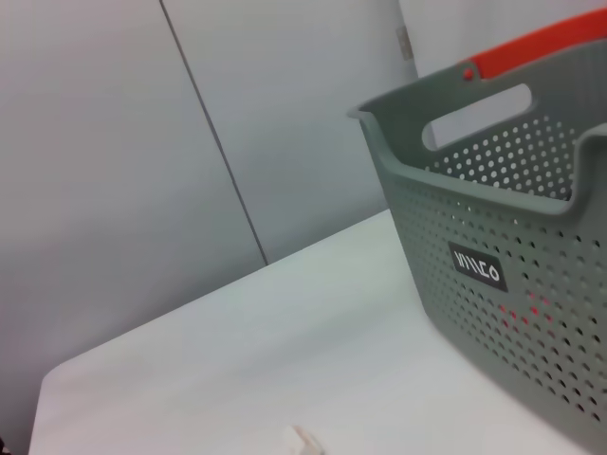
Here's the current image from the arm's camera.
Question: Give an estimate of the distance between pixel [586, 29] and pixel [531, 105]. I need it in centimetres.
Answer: 7.4

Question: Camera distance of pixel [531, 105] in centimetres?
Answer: 52.0

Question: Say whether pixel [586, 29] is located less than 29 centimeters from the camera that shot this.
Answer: no

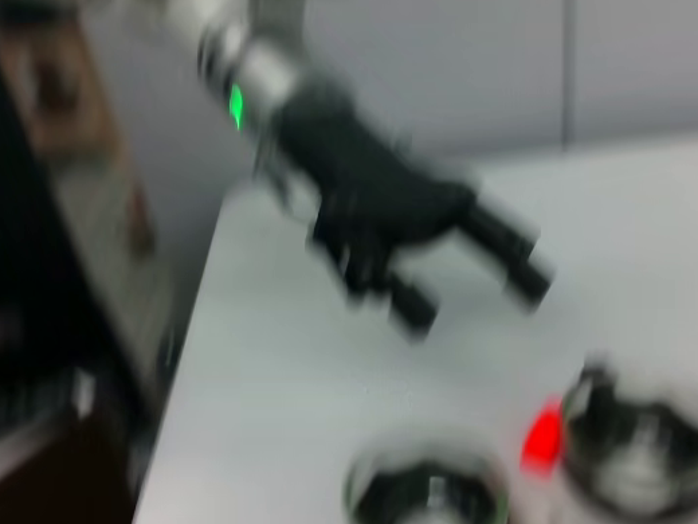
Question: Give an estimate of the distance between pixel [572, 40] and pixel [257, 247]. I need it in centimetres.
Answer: 33.3

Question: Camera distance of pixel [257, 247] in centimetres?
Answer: 63.6

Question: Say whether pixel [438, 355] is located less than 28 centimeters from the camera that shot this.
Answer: no

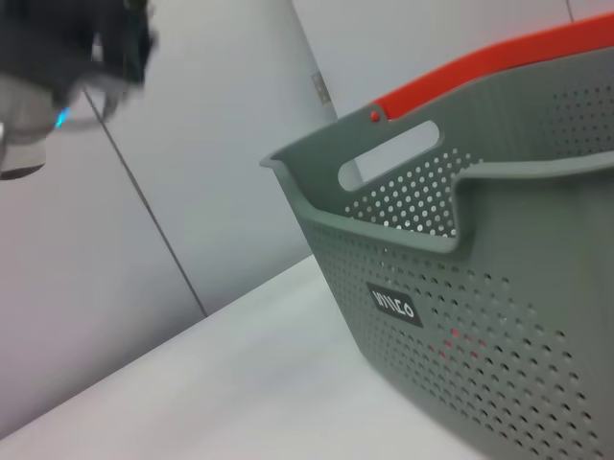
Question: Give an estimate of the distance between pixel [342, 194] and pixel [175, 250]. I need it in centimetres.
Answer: 35.9

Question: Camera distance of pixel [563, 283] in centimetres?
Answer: 21.2

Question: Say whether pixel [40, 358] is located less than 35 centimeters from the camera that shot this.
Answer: no

